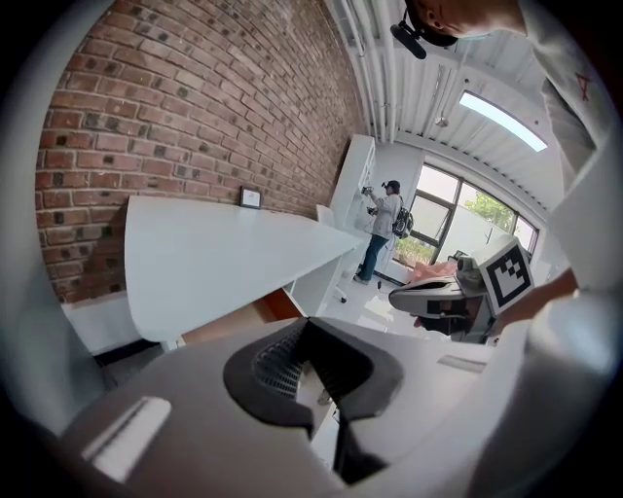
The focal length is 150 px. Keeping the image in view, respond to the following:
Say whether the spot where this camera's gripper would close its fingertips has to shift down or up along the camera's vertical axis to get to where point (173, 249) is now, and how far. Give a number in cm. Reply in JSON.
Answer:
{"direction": "up", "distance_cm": 5.4}

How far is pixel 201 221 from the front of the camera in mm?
392

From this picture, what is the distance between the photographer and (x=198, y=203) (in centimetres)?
52.0

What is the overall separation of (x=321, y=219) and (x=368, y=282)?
1588 millimetres

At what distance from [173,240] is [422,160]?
384.7cm

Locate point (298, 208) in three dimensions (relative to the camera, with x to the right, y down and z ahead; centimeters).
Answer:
(-10.5, -38.7, 135.2)

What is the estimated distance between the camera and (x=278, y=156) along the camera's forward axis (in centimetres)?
86.1

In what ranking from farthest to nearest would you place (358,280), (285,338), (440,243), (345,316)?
(440,243), (358,280), (345,316), (285,338)

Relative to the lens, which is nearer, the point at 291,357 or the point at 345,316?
the point at 291,357

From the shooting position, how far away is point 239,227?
48.1cm

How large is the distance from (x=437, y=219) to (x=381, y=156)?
1.91 meters

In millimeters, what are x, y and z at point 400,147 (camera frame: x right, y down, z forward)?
(1923, -2168, 2444)

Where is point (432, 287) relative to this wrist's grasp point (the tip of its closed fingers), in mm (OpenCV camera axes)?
(178, 4, 71)

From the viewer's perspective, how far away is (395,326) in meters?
1.56

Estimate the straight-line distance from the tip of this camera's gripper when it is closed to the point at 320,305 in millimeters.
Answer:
968

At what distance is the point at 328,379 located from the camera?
3.06 inches

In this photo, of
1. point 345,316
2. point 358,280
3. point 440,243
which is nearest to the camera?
point 345,316

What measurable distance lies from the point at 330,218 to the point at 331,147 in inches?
31.13

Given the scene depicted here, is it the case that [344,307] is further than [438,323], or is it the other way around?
[344,307]

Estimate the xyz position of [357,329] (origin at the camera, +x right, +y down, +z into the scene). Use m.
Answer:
(0.031, 0.052, 0.086)

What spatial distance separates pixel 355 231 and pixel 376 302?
1.07 m

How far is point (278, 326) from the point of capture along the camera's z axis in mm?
94

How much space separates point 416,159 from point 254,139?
331.8 cm

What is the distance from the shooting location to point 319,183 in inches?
59.45

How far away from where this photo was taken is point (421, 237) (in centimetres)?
287.1

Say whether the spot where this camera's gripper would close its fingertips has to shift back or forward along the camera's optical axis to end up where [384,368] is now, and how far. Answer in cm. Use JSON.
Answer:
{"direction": "back", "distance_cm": 6.2}

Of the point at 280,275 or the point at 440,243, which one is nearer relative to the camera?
the point at 280,275
